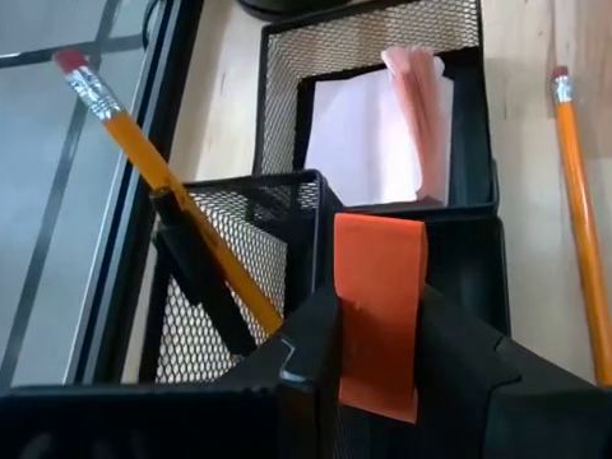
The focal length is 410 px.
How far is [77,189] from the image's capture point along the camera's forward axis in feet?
5.252

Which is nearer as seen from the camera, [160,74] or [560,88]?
[560,88]

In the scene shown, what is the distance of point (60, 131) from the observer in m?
1.772

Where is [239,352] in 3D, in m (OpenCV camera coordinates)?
(-0.022, 0.040, 0.137)

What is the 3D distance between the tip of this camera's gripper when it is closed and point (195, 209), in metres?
0.060

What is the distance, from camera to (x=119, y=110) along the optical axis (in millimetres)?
118

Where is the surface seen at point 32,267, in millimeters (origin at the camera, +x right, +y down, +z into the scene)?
(-1001, 139, 1609)

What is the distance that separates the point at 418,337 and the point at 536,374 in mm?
33

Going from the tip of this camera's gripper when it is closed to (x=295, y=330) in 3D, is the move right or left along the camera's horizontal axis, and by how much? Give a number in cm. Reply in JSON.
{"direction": "left", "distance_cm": 2.3}

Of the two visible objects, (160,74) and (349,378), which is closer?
(349,378)

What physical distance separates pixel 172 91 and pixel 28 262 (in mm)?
1660

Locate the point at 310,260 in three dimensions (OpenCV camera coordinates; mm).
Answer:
(3, 16, 206)

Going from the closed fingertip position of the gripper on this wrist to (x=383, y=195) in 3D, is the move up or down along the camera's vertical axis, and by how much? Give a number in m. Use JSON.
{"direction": "up", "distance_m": 0.036}

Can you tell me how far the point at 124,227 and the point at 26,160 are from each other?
188.3cm

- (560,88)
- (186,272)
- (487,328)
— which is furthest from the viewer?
(560,88)

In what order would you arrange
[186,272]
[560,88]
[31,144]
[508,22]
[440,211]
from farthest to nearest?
[31,144]
[508,22]
[560,88]
[440,211]
[186,272]

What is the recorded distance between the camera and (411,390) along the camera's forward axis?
0.295ft

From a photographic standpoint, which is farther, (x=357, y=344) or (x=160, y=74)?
(x=160, y=74)

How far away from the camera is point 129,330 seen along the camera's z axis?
0.254 metres

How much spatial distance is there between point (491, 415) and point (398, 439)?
0.434 feet

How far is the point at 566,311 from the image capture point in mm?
168

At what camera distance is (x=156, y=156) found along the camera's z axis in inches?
4.77

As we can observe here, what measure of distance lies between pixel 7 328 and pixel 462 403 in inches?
74.92

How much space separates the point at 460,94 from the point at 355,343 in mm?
163

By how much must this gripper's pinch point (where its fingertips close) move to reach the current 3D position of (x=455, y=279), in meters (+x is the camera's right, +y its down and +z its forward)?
(0.046, 0.003, 0.072)

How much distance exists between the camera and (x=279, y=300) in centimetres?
20.4

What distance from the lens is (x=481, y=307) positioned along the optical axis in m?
0.176
